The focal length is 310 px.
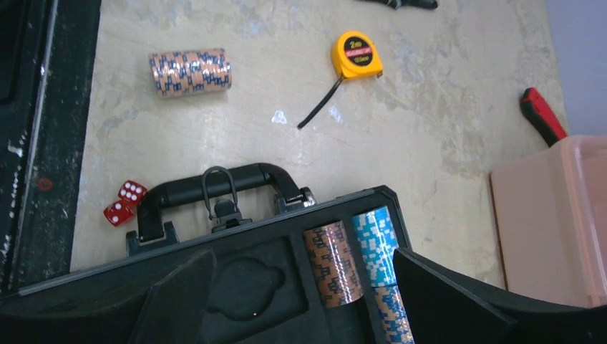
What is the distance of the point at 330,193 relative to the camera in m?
0.349

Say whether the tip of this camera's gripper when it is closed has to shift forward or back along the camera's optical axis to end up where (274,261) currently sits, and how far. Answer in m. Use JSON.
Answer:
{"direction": "forward", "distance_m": 0.127}

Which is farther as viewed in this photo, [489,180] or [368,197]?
[489,180]

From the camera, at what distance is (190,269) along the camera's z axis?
111 millimetres

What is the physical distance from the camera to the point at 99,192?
0.271 metres

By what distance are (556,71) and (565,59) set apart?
0.024 meters

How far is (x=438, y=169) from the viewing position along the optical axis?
412 millimetres

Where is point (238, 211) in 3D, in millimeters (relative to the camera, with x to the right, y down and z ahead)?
(-64, 32, 282)

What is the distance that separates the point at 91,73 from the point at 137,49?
0.048 metres

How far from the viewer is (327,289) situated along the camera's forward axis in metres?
0.263

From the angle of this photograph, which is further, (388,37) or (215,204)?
(388,37)

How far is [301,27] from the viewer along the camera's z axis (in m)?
0.377

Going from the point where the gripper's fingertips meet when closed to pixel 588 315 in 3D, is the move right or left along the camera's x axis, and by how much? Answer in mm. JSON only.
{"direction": "right", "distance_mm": 45}

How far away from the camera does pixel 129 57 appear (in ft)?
0.985

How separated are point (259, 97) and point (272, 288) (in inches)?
7.81

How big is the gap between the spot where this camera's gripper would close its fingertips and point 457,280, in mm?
71

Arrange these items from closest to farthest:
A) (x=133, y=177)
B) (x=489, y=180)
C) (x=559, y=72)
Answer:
(x=133, y=177)
(x=489, y=180)
(x=559, y=72)

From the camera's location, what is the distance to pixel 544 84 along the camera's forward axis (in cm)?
53.3

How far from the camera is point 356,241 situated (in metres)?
0.292

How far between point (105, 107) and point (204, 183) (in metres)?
0.118

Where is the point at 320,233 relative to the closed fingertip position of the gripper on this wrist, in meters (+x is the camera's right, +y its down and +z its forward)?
(0.012, 0.013, 0.119)

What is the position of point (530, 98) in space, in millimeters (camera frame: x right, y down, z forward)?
(347, -121, 480)

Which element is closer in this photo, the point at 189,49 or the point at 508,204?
the point at 189,49

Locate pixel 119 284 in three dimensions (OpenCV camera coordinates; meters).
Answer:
(-0.135, 0.077, 0.219)

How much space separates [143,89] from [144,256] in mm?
165

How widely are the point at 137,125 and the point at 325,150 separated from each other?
193mm

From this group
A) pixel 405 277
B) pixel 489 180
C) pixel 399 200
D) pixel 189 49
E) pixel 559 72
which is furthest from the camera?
pixel 559 72
